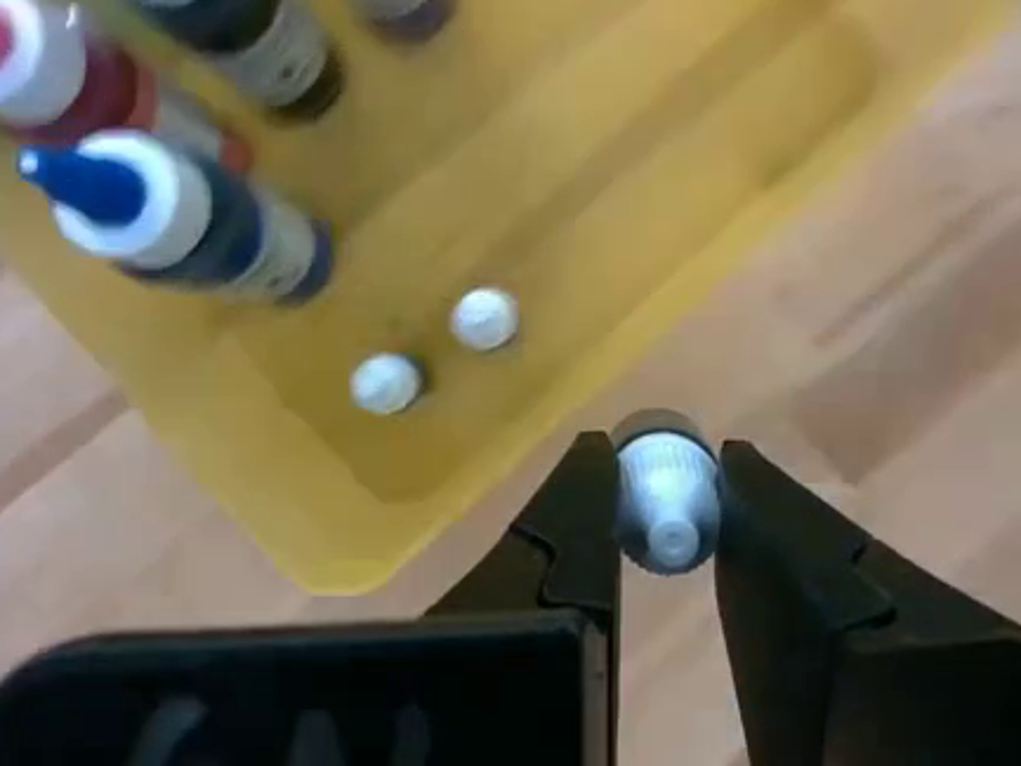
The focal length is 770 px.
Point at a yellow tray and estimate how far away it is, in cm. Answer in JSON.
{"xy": [562, 156], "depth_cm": 26.4}
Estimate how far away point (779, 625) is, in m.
0.071
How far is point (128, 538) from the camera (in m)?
0.254
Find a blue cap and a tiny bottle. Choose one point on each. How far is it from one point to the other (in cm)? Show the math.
Blue cap: pixel (90, 185), depth ≈ 14.9 cm
Tiny bottle: pixel (154, 210), depth ≈ 16.2 cm
Difference in the image plane ≈ 0.6 cm
Depth difference = 16.2 − 14.9 = 1.3 cm
Distance = √(difference in the image plane² + depth difference²) = √(0.6² + 1.3²) = 1.4 cm
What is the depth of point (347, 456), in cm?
25.8
